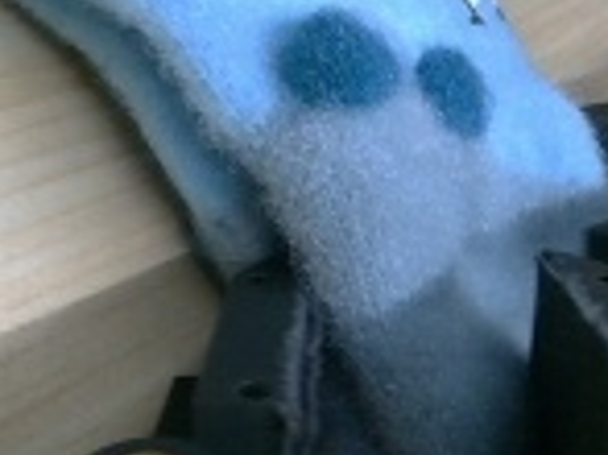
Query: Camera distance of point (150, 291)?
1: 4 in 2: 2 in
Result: 1
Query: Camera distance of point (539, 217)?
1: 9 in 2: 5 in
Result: 2
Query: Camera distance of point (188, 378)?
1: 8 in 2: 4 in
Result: 2
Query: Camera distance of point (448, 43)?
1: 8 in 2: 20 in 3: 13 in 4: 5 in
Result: 4
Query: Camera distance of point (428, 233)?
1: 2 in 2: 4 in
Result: 2
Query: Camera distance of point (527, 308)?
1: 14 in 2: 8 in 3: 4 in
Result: 3
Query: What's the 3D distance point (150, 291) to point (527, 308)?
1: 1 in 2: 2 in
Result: 2
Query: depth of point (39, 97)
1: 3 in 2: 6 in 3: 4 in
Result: 3
